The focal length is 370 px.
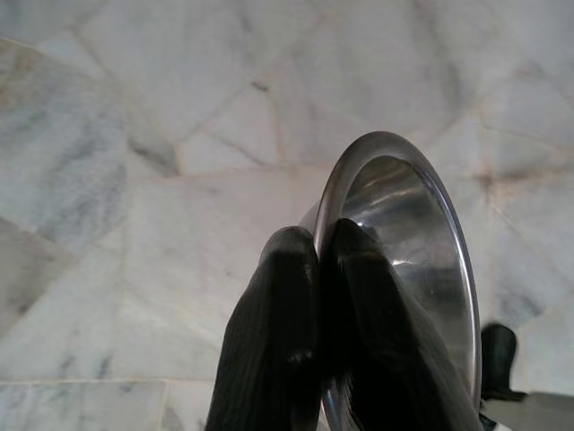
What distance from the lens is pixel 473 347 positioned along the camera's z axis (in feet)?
0.546

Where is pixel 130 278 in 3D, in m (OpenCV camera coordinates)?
(-0.306, 0.117, 0.696)

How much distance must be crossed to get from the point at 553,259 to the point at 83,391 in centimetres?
92.5

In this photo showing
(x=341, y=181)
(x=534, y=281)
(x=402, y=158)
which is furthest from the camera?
(x=534, y=281)

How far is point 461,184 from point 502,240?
0.428 ft

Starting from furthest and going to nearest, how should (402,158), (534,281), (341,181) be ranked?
1. (534,281)
2. (402,158)
3. (341,181)

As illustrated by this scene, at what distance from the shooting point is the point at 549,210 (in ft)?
2.236

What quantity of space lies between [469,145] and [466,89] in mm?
118

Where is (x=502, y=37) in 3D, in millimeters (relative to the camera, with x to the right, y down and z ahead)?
(457, -387, 763)

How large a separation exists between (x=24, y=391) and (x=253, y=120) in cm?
68.2

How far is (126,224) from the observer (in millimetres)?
706

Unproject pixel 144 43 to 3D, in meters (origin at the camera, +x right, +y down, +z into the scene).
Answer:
(-0.317, -0.384, 0.789)

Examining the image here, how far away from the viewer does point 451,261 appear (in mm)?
178

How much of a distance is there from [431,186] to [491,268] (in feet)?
2.000

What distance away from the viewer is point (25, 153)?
0.758 meters

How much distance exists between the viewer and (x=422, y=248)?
178mm

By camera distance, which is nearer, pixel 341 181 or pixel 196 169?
pixel 341 181

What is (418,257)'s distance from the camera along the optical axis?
17.8 centimetres

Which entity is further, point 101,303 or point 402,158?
point 101,303

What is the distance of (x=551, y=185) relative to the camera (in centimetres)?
68.5

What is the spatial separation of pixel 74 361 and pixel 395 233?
74.2cm

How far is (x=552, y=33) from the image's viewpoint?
78.2cm
